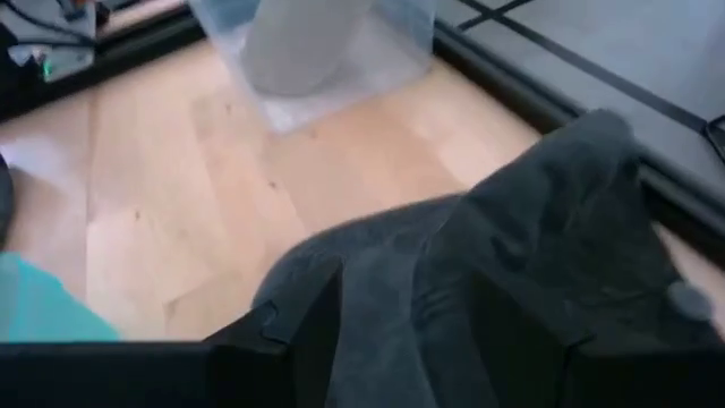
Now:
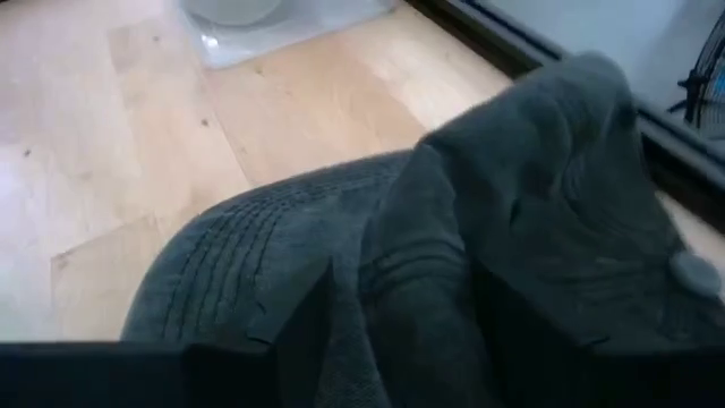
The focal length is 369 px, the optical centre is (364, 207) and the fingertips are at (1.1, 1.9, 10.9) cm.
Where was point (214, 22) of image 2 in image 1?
[275, 92]
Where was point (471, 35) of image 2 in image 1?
[502, 97]
